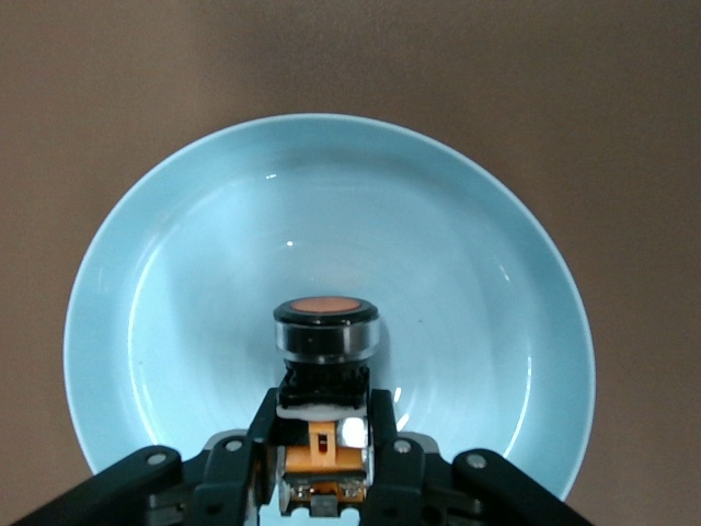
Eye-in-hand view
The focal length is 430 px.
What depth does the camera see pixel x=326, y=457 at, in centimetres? It's 13.3 cm away.
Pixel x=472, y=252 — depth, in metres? It's about 0.146 m away.
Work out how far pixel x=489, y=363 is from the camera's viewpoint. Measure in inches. It's about 6.1 in away.
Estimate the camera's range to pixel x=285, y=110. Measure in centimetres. It's about 15.3 cm away.
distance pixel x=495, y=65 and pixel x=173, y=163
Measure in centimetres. Close to 11.4 cm.
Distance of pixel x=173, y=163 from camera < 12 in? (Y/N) Y
